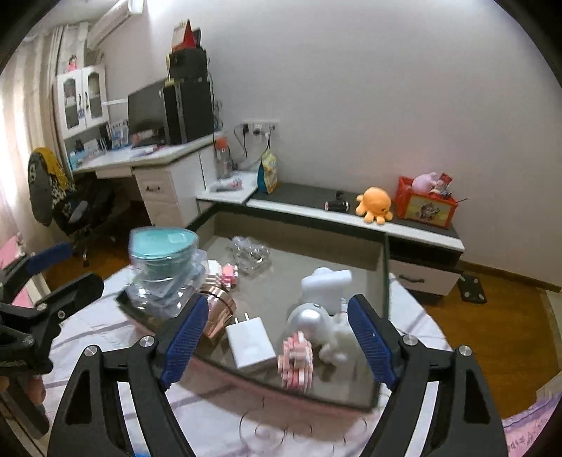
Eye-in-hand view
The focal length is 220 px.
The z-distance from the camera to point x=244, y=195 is 110.8 centimeters.
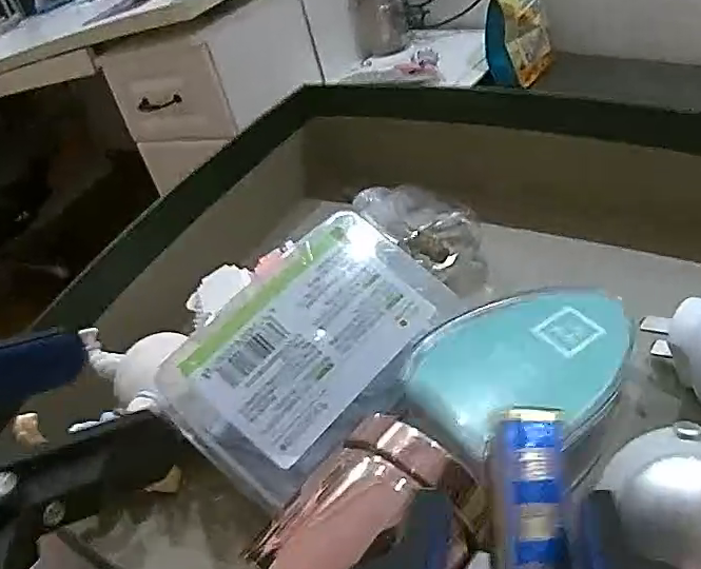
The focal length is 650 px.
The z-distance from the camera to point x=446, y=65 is 113.7 centimeters.
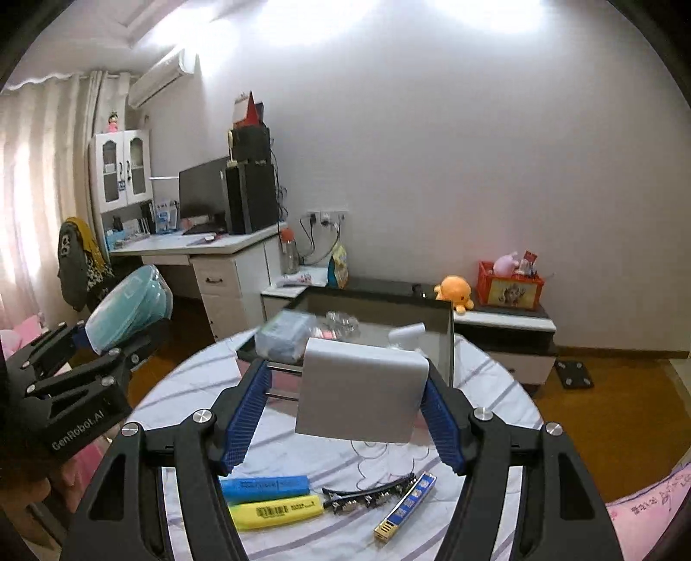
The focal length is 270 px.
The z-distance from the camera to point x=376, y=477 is 21.9 centimeters.
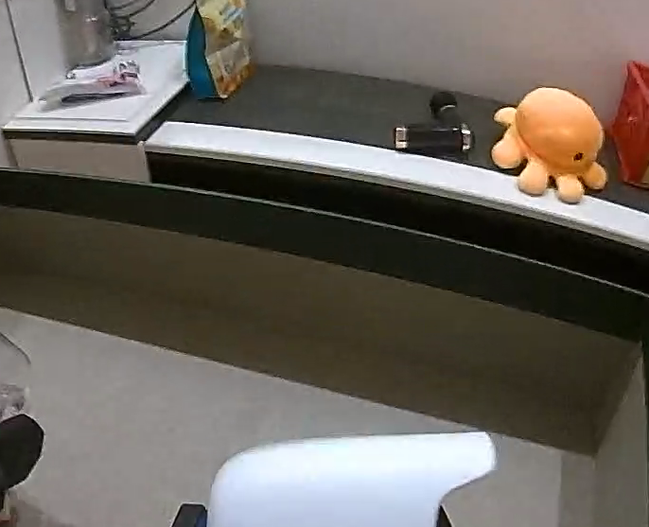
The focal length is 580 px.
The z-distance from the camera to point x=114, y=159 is 93.8 centimeters.
